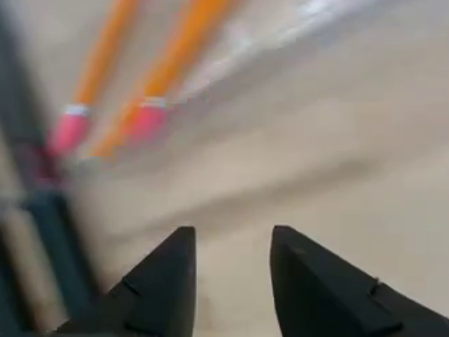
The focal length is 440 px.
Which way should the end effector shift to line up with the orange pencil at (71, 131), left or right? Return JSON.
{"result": "left"}
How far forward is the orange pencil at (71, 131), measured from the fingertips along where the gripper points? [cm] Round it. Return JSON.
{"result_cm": 16}
